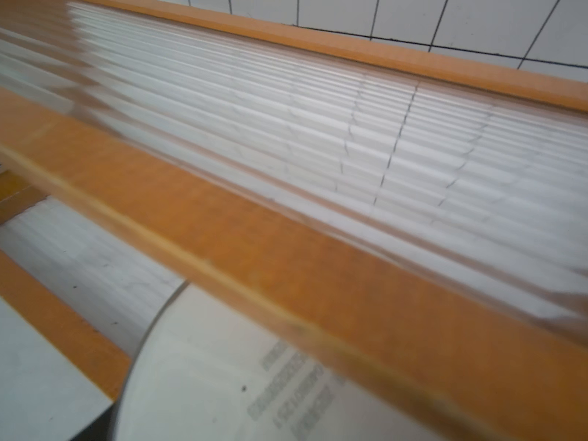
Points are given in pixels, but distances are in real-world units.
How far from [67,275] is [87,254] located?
23 mm

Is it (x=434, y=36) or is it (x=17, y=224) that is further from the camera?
(x=434, y=36)

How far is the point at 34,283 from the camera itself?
0.201m

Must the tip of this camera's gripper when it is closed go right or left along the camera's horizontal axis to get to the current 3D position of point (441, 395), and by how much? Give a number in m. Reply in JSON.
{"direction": "right", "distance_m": 0.034}

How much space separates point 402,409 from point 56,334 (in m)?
0.221

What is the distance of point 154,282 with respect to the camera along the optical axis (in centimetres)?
22.0

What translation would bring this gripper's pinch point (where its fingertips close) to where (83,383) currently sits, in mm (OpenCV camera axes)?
(-145, 52, 75)

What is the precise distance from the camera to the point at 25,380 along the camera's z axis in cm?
17.1

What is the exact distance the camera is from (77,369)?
17.5 centimetres

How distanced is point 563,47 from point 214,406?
15.70 inches

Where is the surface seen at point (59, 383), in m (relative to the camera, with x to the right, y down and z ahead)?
(-0.158, 0.103, 0.170)

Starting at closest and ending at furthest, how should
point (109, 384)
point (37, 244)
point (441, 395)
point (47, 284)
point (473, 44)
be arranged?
1. point (441, 395)
2. point (109, 384)
3. point (47, 284)
4. point (37, 244)
5. point (473, 44)

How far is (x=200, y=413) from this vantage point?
7.8 cm

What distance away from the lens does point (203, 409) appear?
0.079 metres

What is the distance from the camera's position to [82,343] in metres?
0.169

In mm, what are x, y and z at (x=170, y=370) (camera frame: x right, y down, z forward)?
(-35, 39, 70)

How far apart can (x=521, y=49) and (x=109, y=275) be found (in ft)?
1.523

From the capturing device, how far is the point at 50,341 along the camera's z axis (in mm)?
169

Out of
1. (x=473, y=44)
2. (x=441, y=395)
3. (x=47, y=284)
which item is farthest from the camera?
(x=473, y=44)

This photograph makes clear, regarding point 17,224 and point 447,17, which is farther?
point 447,17

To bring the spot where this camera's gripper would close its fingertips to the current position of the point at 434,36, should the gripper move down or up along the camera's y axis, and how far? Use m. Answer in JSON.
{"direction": "up", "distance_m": 0.266}

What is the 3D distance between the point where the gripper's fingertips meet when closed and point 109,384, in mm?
137

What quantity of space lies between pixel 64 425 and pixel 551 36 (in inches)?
19.75

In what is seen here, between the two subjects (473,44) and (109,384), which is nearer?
(109,384)

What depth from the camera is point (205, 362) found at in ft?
0.301

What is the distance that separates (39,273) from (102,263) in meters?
0.050

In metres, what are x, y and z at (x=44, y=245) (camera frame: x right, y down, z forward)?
(-0.240, 0.023, 0.244)
